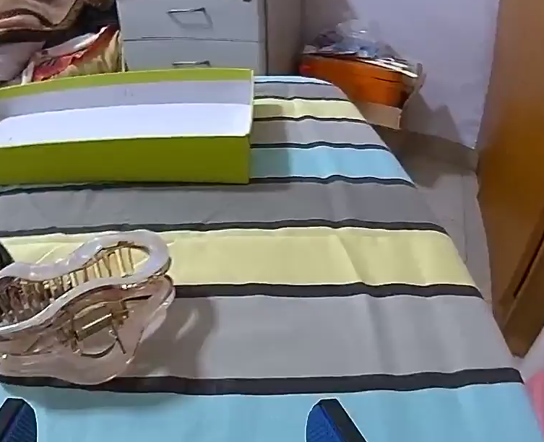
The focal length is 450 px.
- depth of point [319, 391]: 16.2 centimetres.
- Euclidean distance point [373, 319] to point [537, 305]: 70.2 centimetres.
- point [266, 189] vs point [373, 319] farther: Point [266, 189].
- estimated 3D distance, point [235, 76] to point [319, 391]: 30.2 centimetres.
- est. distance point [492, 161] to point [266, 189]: 106.4 centimetres.
